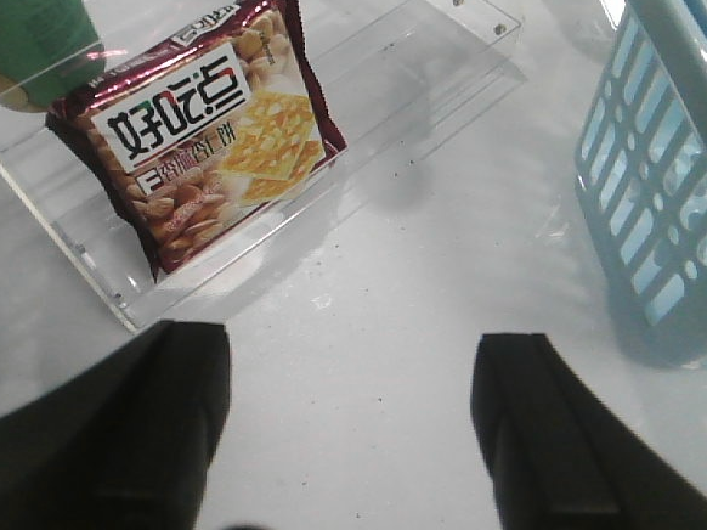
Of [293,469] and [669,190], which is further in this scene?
[293,469]

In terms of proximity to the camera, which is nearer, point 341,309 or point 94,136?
point 94,136

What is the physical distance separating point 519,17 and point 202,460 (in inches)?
19.10

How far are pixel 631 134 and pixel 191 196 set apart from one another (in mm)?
241

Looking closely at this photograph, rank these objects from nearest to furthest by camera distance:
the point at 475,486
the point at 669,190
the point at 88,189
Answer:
1. the point at 669,190
2. the point at 475,486
3. the point at 88,189

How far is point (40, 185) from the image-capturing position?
16.23 inches

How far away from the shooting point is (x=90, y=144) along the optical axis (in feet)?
0.944

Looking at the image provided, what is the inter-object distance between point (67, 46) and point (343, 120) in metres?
0.197

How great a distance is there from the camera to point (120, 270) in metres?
0.380

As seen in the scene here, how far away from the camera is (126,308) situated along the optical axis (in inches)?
14.48

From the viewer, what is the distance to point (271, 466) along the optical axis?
32.7 cm

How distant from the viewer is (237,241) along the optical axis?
15.21 inches

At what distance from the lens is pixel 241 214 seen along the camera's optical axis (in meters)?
0.366

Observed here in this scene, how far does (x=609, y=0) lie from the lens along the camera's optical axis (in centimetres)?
49.6

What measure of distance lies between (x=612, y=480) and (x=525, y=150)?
0.376 m

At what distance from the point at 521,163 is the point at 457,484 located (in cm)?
22.0

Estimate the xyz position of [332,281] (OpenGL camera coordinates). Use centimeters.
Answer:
(-1.3, -1.0, -37.6)

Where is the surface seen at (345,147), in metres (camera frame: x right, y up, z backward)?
(-0.005, 0.081, -0.408)

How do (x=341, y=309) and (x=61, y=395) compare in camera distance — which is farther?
(x=341, y=309)

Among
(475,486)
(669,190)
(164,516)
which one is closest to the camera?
(164,516)

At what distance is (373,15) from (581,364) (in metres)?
0.321

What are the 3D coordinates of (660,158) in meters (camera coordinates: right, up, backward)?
(0.148, 0.051, -0.286)

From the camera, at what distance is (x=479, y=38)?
476 mm
